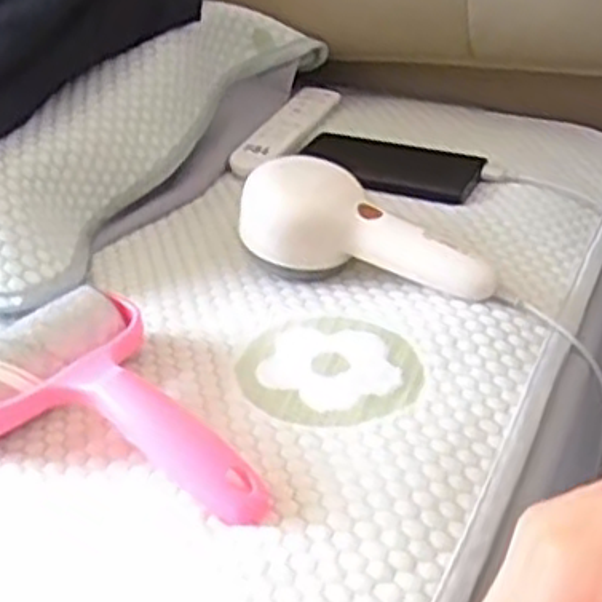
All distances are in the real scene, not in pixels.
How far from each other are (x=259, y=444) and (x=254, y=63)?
44.1 centimetres

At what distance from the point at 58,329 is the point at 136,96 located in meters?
0.256

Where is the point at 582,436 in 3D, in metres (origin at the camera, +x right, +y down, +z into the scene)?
(0.169, 0.082, 0.587)

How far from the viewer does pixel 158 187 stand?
763 mm

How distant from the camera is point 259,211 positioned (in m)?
0.617

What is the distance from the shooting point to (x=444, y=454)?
49.4 cm

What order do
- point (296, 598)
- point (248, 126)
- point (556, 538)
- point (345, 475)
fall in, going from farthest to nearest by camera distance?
point (248, 126) > point (345, 475) > point (296, 598) > point (556, 538)

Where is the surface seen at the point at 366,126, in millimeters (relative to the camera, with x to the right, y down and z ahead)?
(56, -150, 837)

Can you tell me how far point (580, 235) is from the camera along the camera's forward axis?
67.5 cm

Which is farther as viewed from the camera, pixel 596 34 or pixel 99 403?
pixel 596 34

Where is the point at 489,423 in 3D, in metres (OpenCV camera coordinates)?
(0.099, 0.065, 0.516)

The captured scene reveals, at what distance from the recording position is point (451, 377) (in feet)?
1.793

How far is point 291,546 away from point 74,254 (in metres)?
0.303

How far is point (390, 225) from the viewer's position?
610 mm

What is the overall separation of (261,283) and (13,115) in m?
0.215

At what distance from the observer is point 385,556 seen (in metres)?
0.440

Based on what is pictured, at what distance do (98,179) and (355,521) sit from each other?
35.8cm

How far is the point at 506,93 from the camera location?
89.2cm

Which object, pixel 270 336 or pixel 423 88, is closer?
pixel 270 336

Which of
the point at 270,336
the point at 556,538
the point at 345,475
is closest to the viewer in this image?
the point at 556,538

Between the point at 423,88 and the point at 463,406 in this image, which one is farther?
the point at 423,88

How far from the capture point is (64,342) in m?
0.544
